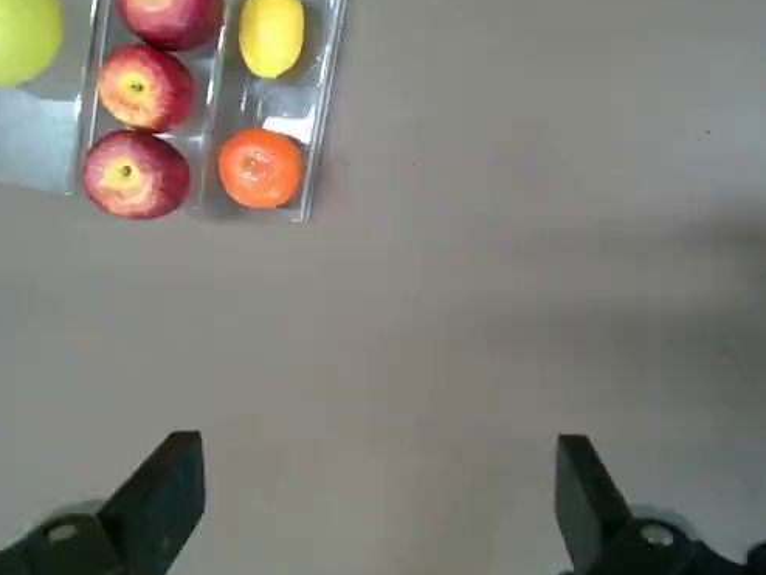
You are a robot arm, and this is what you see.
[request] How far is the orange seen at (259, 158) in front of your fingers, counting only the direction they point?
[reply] Approximately 0.399 meters.
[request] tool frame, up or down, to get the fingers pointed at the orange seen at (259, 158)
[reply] Up.
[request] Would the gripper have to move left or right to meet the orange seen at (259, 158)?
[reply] Left.
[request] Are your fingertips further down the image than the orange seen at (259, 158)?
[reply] Yes.
